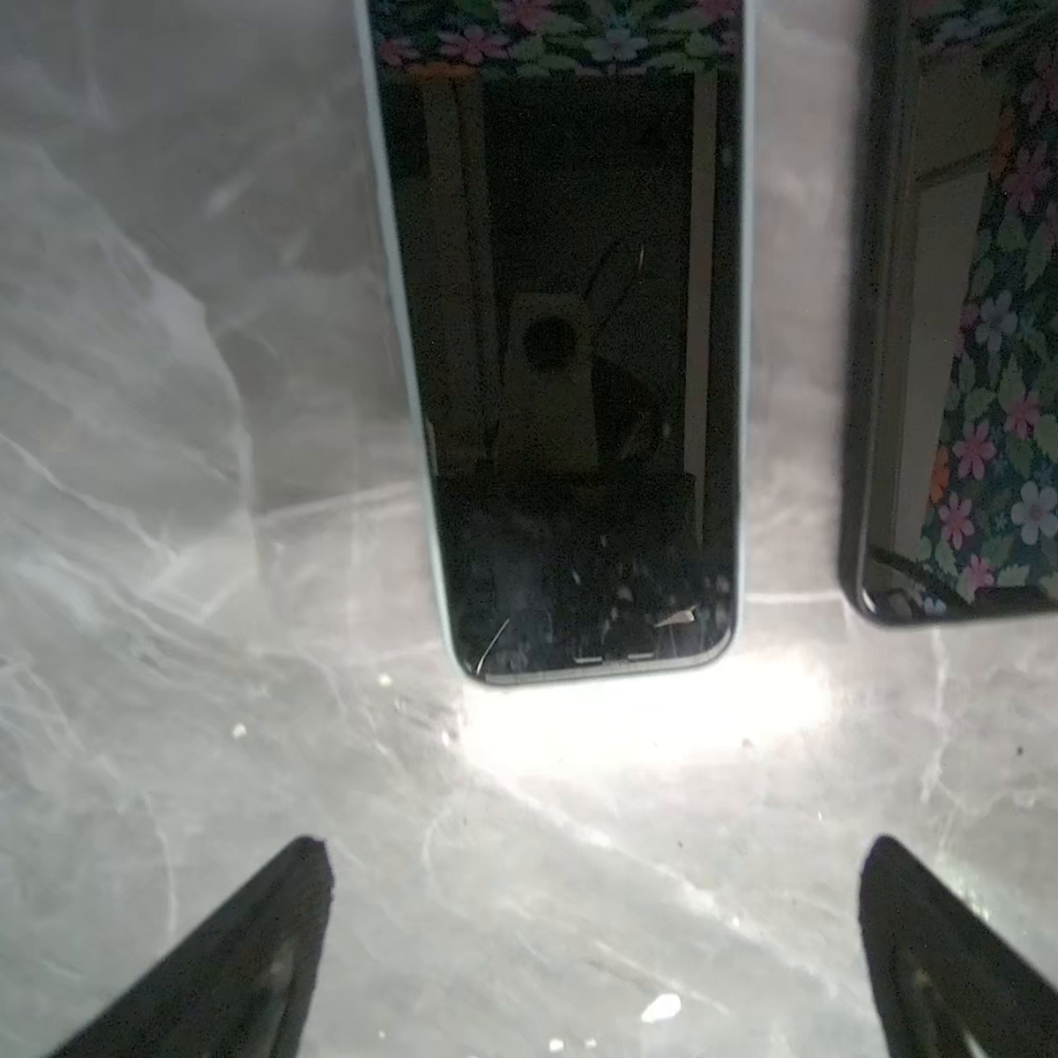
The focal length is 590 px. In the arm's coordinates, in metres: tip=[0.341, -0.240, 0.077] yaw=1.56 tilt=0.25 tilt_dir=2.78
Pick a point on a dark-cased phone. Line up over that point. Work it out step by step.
Dark-cased phone: pixel (1024, 320)
Going straight down, the gripper lands at: (572, 684)
Error right in the image ≈ 0.105 m
Error up in the image ≈ 0.086 m
Image right, in the arm's axes = (cos(yaw), sin(yaw)) = (cos(1.56), sin(1.56)) = (0.011, 1.000)
Image up, in the arm's axes = (-sin(yaw), cos(yaw)) = (-1.000, 0.011)
Move = error right × image right + error up × image up = 0.105 × (0.011, 1.000) + 0.086 × (-1.000, 0.011) = (-0.085, 0.106) m
New position = tip + move = (0.341, -0.240) + (-0.085, 0.106) = (0.256, -0.134) m
Length of the move = √((-0.085)² + 0.106²) = 0.136 m
Lined up to begin with (within 0.02 m)? 0.136 ≥ 0.02, so no
